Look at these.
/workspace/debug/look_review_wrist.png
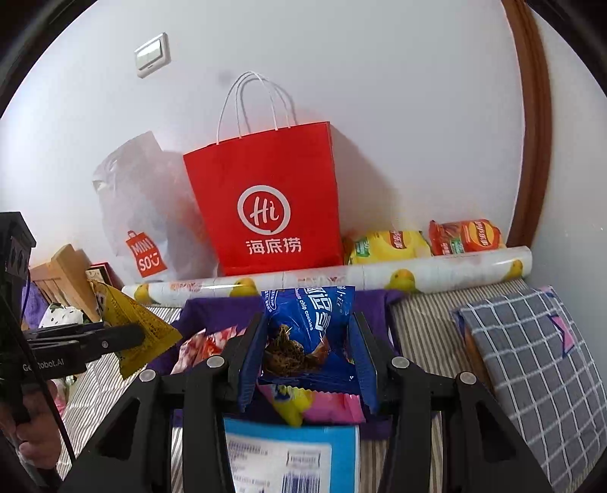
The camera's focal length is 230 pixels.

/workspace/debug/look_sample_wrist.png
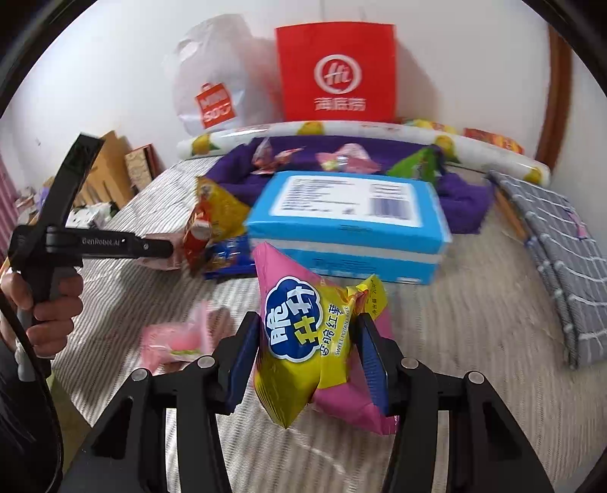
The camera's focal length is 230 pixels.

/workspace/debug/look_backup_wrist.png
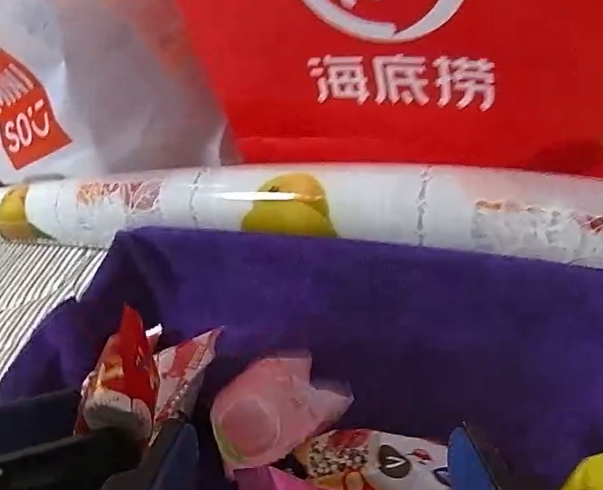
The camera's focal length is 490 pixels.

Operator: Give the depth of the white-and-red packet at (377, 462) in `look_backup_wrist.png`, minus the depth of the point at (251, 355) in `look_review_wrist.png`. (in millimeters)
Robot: 57 millimetres
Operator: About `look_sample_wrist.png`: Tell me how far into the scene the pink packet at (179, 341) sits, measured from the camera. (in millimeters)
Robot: 138 millimetres
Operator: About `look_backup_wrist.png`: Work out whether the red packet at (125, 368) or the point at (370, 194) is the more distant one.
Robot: the point at (370, 194)
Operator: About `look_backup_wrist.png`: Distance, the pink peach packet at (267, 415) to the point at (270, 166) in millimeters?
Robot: 132 millimetres
